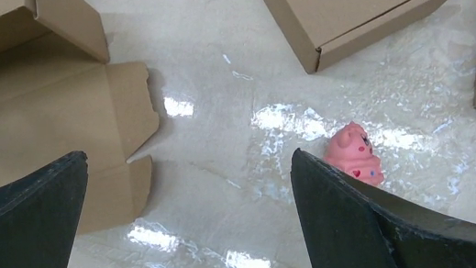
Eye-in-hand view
With x increasing rightward, is the step dx from the cardboard box at (3, 54) to the image centre positive?
yes
Would cropping away the right half of this picture keep the pink ice-cream toy in view?
no
Without any mirroring error, which side of the gripper does the pink ice-cream toy show up on in the camera image, right or left?
right
